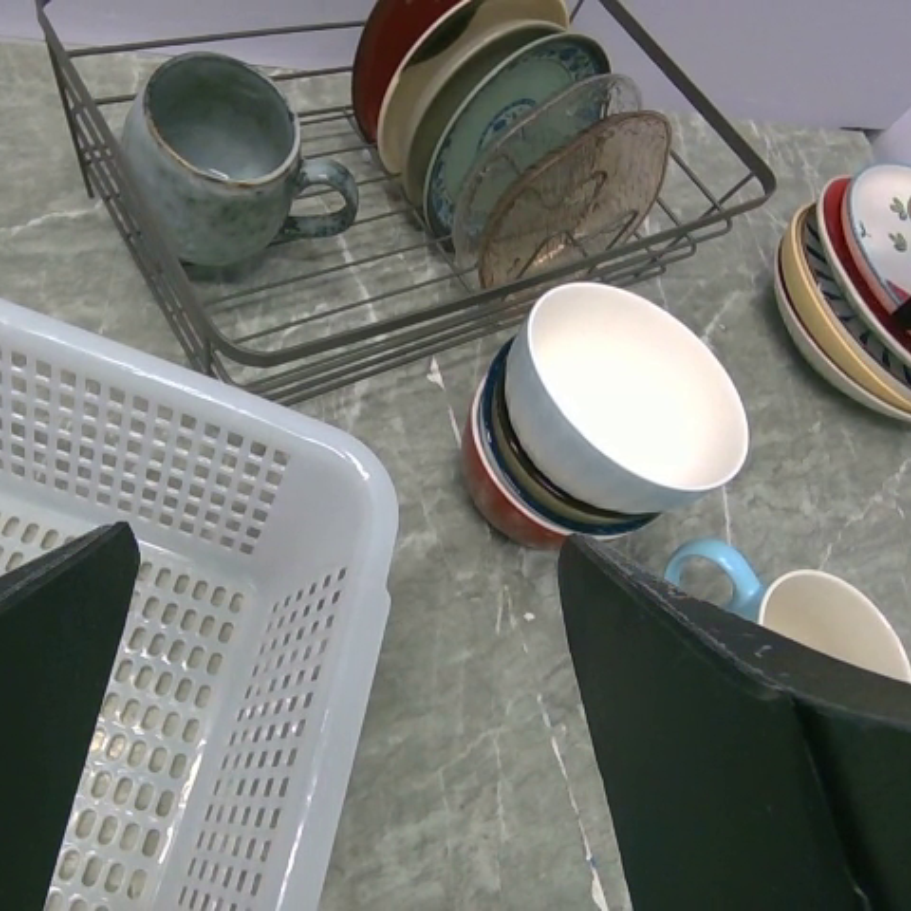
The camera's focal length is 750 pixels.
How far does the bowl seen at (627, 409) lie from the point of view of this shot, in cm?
37.1
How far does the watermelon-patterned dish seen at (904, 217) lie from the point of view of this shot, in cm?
60.2
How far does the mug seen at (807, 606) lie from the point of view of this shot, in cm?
36.7
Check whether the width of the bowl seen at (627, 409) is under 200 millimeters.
yes
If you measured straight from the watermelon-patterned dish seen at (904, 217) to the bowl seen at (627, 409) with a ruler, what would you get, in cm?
42.2
